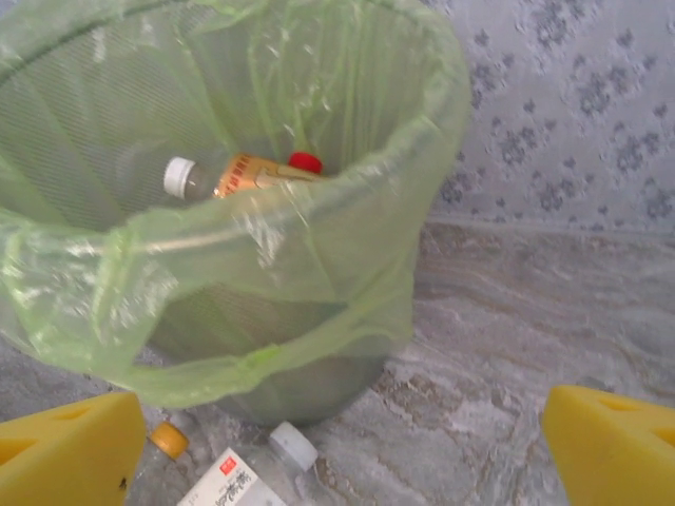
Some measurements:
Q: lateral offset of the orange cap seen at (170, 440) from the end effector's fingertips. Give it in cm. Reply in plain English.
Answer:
The sideways correction needed to align the end effector with the orange cap seen at (170, 440) is 13.5cm to the left.
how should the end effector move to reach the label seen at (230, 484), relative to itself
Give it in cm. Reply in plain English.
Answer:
The three-part move needed to put the fingertips on the label seen at (230, 484) is 8.0cm to the left, 20.7cm down and 12.8cm forward.
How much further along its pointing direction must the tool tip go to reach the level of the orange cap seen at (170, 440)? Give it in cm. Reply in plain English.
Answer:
The axial distance from the jaws to the orange cap seen at (170, 440) is 16.2cm.
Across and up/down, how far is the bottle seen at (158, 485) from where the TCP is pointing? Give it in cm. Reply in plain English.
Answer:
The gripper is lined up with the bottle seen at (158, 485) once it moves 15.3cm to the left and 25.3cm down.
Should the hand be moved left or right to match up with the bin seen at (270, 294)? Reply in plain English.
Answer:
Relative to the gripper, the bin is on the left.
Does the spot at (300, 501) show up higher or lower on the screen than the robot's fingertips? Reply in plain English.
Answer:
In the picture, the spot at (300, 501) appears lower than the robot's fingertips.
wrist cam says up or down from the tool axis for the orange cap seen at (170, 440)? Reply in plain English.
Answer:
To line up on the orange cap seen at (170, 440), the camera view shows the gripper should go down.
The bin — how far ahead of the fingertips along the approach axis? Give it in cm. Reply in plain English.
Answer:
Depth-wise, along the approach, the bin lies in front of the fingers by 6.6cm.
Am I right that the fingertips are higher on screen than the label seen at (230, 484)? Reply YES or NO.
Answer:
YES.
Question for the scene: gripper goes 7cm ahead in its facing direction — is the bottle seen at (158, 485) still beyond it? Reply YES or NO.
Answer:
YES
